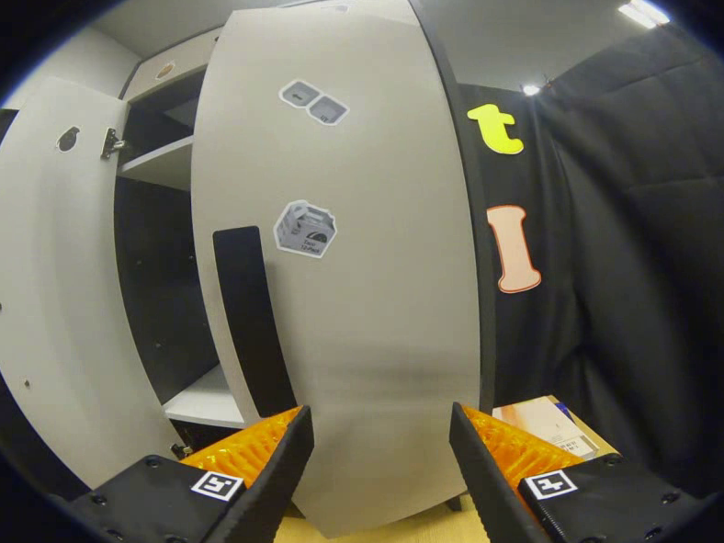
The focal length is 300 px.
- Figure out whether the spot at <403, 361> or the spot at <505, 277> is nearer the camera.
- the spot at <403, 361>
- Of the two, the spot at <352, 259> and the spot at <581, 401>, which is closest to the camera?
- the spot at <352, 259>
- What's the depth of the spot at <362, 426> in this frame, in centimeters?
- approx. 27.4 cm
